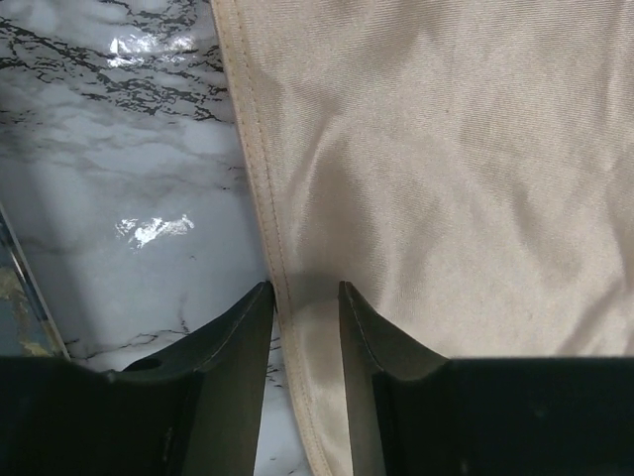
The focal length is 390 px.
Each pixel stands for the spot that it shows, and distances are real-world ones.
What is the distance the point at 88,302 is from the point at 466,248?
0.488 feet

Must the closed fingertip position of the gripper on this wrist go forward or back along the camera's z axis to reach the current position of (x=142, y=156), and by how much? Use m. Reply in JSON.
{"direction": "back", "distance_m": 0.023}

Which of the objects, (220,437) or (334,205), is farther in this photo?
(334,205)

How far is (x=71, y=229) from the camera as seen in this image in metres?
0.131

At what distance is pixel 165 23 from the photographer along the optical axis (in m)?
0.112

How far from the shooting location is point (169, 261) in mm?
142

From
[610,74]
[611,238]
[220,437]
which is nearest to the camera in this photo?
[220,437]

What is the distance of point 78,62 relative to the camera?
113 millimetres

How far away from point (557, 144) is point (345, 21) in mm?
92

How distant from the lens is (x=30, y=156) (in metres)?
0.120

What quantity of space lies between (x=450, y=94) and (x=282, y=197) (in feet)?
0.224

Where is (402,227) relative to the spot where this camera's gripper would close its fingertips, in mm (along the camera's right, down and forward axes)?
(39, -25, 2)

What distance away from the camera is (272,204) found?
0.139 m

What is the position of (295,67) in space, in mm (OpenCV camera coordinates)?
(-8, -56, 123)

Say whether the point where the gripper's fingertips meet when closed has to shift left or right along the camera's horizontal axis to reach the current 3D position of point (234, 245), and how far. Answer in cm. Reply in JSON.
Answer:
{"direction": "left", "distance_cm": 2.5}

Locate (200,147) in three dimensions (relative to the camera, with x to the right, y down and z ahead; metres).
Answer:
(-0.039, -0.032, 0.128)

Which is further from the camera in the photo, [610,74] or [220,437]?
[610,74]

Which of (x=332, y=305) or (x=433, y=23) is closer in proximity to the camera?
(x=433, y=23)

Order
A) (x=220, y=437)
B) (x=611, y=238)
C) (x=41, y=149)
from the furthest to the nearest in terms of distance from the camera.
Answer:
(x=611, y=238)
(x=41, y=149)
(x=220, y=437)

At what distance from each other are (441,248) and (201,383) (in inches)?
4.73

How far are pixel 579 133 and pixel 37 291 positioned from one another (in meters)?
0.206

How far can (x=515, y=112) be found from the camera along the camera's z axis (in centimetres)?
13.9

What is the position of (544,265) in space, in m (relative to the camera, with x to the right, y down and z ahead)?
(0.098, 0.010, 0.169)

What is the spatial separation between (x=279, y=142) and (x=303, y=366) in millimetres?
98

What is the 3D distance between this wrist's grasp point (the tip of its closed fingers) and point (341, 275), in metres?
0.017

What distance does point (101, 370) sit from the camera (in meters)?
0.155

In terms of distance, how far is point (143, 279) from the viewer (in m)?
0.143
